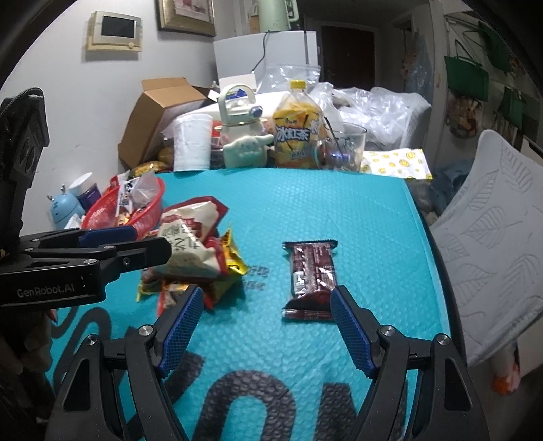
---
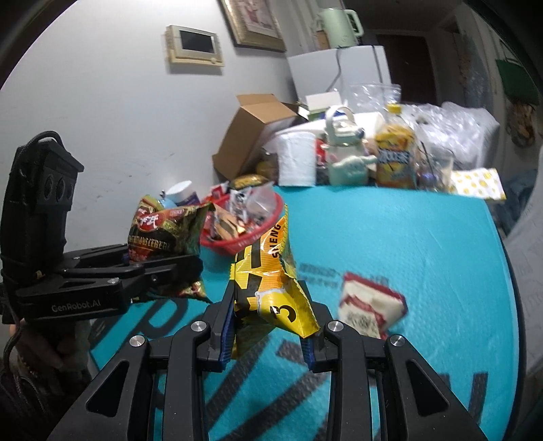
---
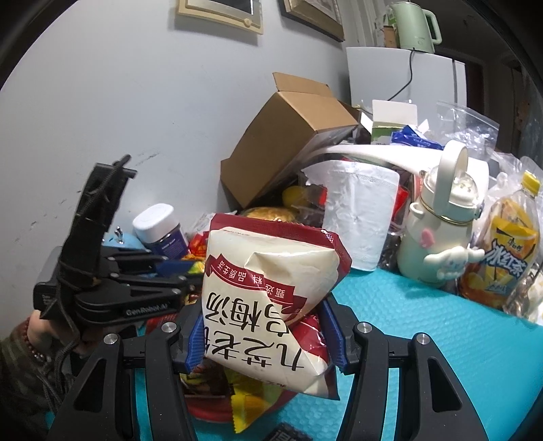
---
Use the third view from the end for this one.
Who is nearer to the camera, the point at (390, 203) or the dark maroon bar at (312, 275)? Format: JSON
{"value": "dark maroon bar at (312, 275)"}
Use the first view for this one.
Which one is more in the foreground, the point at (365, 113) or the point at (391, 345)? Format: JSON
{"value": "point at (391, 345)"}
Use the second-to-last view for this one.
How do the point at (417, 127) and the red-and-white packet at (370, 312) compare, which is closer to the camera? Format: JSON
{"value": "red-and-white packet at (370, 312)"}
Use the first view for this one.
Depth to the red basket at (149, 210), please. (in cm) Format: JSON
{"value_cm": 28}
